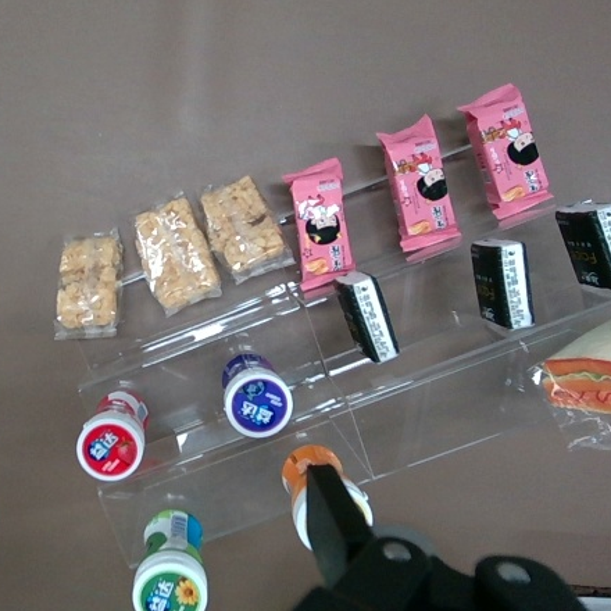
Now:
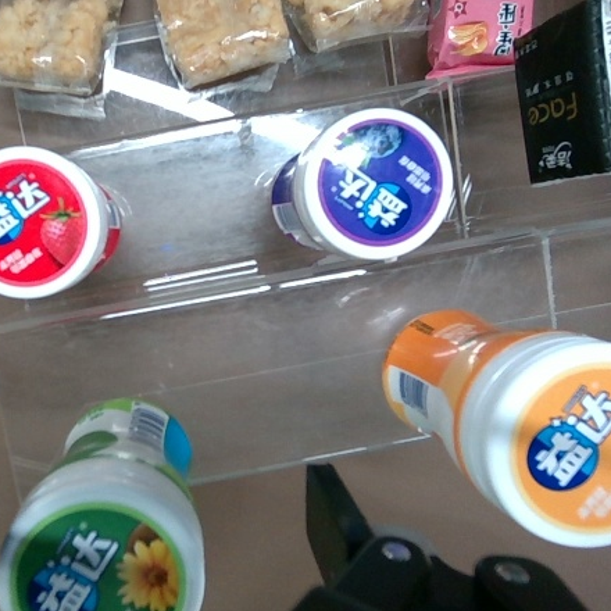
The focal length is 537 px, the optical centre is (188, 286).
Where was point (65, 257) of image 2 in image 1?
[130, 461]
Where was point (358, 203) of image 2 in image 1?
[251, 416]
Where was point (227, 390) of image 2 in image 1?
[212, 497]
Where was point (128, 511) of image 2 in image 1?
[175, 572]
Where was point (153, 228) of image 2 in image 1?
[164, 383]
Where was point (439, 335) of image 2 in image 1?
[297, 465]
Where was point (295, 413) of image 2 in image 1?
[246, 502]
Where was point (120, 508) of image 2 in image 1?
[172, 571]
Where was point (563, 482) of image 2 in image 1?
hidden
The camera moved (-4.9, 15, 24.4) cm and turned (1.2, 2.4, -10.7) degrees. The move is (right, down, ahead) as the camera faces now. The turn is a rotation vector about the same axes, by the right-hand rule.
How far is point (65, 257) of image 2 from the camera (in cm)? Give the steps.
Match in image 1: (130, 461)
Lens distortion: small
With the camera's turn undone = (130, 461) rotated by (-1.2, -2.4, 10.7) degrees = (74, 459)
Shift in y = 459 - 257 = 202 px
Pixels from centre = 459 - 286 = 173 px
Depth = (focal length * move down - pixels from centre * move ahead) / shift = (537 * 15 - 173 * 24.4) / 202 = (8055 - 4221.2) / 202 = 3833.8 / 202 = 19.0 cm
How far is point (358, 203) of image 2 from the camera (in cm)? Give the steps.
Match in image 1: (251, 416)
Lens distortion: small
With the camera's turn undone = (251, 416) rotated by (-1.2, -2.4, 10.7) degrees = (202, 435)
Shift in y = 435 - 203 = 232 px
Pixels from centre = 435 - 286 = 149 px
Depth = (focal length * move down - pixels from centre * move ahead) / shift = (537 * 15 - 149 * 24.4) / 232 = (8055 - 3635.6) / 232 = 4419.4 / 232 = 19.0 cm
